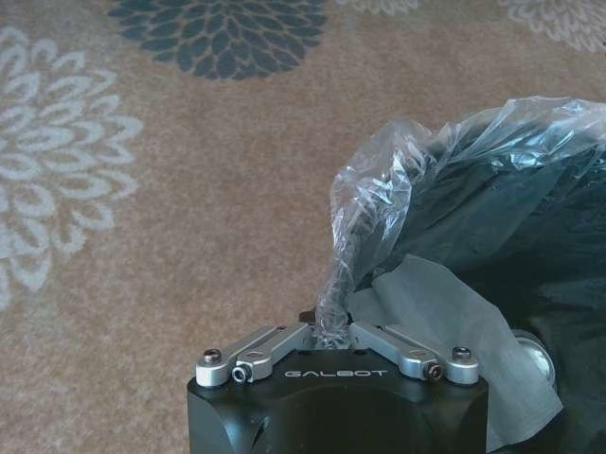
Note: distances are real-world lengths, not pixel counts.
A straight line from pixel (59, 274) to pixel (339, 131) would be 430 mm long.
Out of pixel (339, 131) and pixel (59, 274), the one further from the camera is pixel (339, 131).
The depth gap between pixel (4, 304) and the farther pixel (151, 85) is 151 mm.
Pixel (255, 75) and pixel (4, 304) are 462 mm apart.
The range from the camera to pixel (82, 200) is 469 mm.
A string stretched from pixel (218, 113) to pixel (151, 85) would measure 110 mm.
